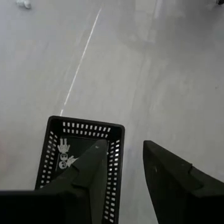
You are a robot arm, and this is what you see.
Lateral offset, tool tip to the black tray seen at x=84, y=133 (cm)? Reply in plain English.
Just about 4.8 cm left.

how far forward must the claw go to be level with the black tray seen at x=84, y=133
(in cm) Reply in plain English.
20.0 cm or so.

